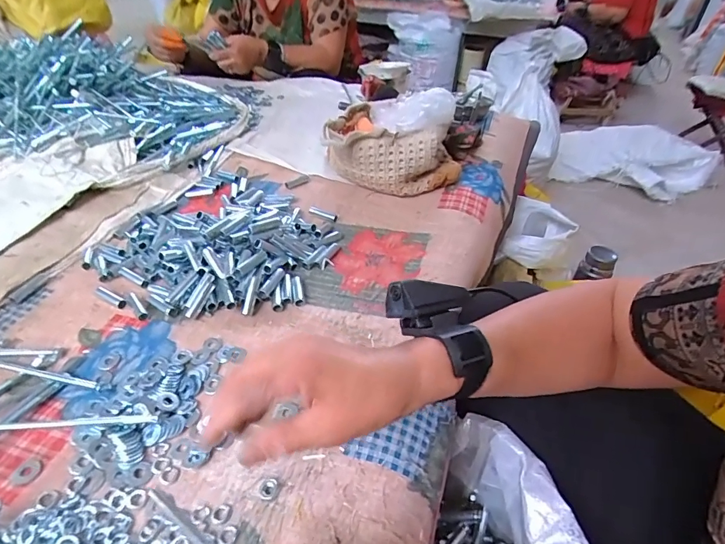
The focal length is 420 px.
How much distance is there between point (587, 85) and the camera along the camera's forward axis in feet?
7.828

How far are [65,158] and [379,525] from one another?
2.512 feet

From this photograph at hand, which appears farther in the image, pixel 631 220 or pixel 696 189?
pixel 696 189

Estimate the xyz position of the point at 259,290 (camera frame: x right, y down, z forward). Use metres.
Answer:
(-0.114, 0.021, 0.465)

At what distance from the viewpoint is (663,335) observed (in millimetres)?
289

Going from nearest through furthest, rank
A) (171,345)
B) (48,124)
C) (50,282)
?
(171,345)
(50,282)
(48,124)

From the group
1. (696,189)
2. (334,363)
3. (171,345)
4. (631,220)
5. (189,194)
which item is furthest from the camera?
(696,189)

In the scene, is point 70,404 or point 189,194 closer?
point 70,404

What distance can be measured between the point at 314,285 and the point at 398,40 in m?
2.041

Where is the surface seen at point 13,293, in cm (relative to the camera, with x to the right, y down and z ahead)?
(-39.4, 2.5, 47.3)

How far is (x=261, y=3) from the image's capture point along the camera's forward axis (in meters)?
1.176

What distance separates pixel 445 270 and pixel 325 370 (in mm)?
279

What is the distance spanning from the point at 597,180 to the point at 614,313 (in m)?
1.717

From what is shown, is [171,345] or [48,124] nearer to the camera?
[171,345]

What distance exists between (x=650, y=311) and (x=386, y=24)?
2250 millimetres

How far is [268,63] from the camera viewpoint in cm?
106.5

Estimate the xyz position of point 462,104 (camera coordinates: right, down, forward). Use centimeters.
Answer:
(22.8, -38.2, 95.4)

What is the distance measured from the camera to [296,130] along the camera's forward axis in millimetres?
824

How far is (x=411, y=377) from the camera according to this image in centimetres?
26.9

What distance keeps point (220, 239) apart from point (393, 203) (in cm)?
26.3

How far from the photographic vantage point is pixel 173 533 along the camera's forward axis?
294mm

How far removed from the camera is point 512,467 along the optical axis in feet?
1.338

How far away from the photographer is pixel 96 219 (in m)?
0.594
